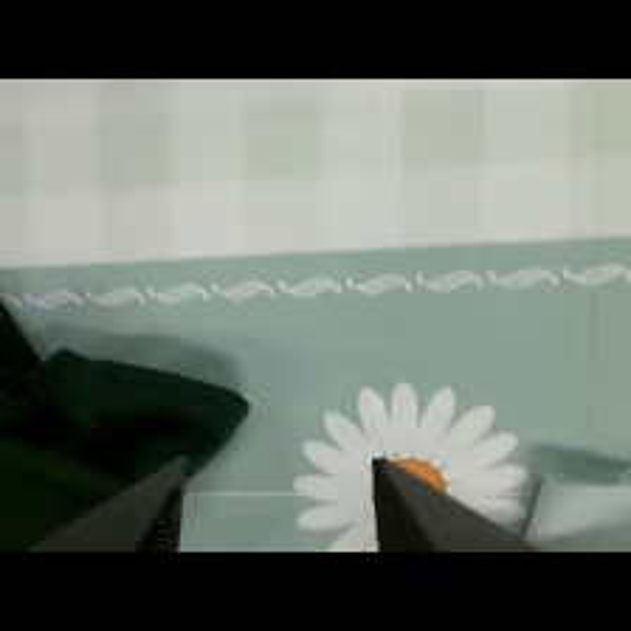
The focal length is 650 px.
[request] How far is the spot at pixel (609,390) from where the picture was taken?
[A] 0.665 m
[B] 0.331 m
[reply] B
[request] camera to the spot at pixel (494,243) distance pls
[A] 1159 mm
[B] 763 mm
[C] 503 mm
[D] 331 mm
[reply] D
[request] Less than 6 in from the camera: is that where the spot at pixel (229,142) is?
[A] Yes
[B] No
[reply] B
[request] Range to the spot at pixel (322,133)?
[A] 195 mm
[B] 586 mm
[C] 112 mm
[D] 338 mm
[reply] D
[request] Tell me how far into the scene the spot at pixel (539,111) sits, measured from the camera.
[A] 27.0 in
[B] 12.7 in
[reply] B
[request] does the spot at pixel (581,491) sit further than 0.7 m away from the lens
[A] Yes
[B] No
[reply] B
